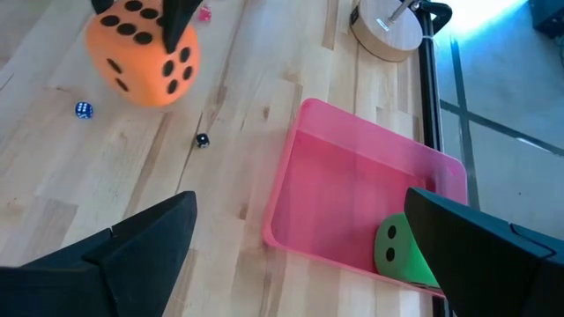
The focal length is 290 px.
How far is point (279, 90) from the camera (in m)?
0.43
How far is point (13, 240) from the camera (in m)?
0.27
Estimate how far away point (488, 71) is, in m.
2.20
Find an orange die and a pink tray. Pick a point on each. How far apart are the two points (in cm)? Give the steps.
Orange die: pixel (142, 42), depth ≈ 25.7 cm
Pink tray: pixel (351, 165), depth ≈ 42.6 cm
Gap across the image ≈ 25.4 cm
Depth gap = 42.6 − 25.7 = 16.9 cm
Distance = √(gap across the image² + depth gap²) = √(25.4² + 16.9²) = 30.5 cm
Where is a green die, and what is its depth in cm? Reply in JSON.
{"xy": [400, 261], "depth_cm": 33.0}
